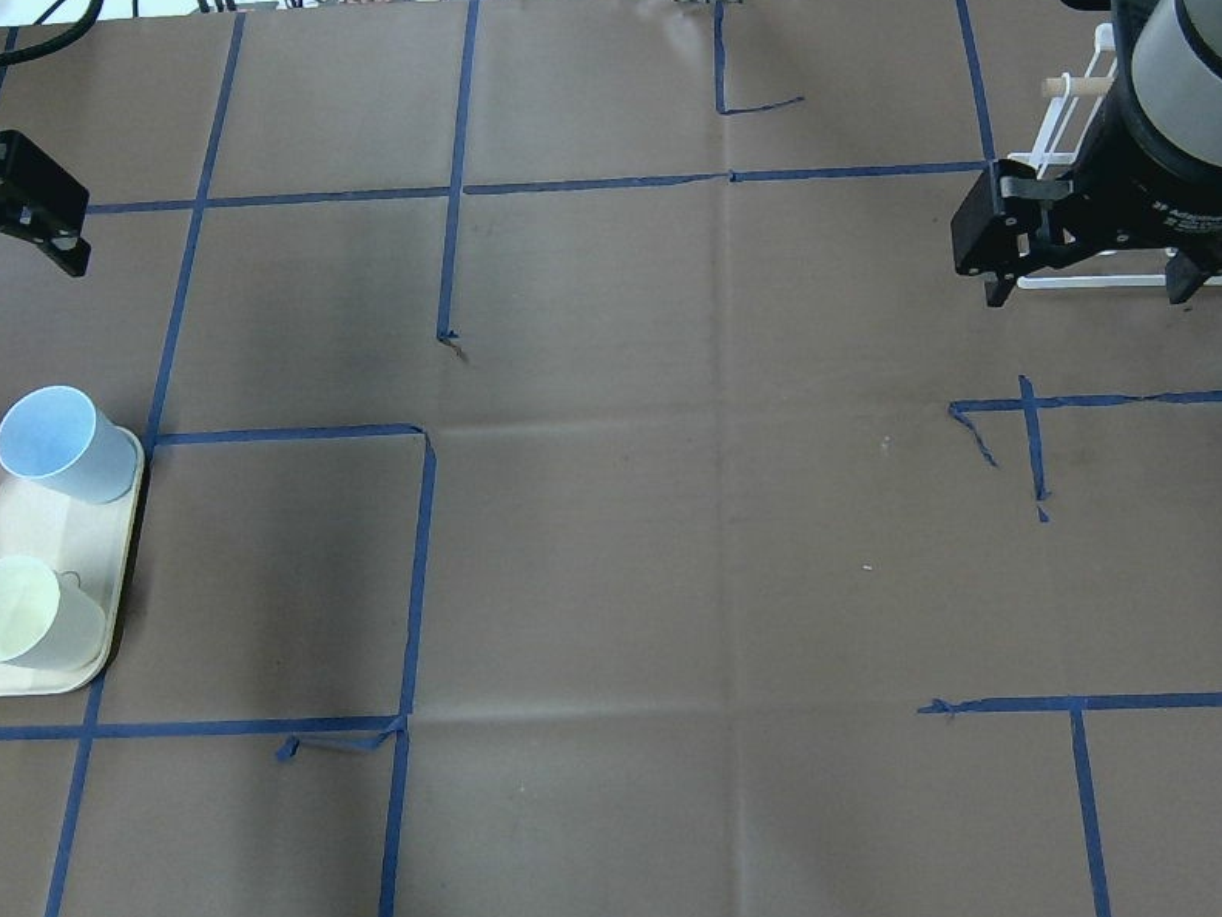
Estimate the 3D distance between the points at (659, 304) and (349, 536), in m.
0.320
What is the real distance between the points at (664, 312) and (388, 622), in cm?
34.1
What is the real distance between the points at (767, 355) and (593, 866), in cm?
41.9
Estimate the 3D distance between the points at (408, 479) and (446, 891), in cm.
31.4
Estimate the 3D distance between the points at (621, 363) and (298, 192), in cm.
36.1
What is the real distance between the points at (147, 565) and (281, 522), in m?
0.110
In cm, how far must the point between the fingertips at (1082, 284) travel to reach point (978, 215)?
10.6
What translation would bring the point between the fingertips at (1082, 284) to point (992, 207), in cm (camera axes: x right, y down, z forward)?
-7.0, -2.0, -9.1
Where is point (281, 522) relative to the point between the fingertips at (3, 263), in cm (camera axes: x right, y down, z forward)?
6.4, 17.0, 24.6
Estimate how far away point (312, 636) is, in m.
0.829
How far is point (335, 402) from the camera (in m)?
0.911
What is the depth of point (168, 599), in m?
0.845
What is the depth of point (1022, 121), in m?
0.986
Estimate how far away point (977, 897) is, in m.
0.725
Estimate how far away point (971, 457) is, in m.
0.861
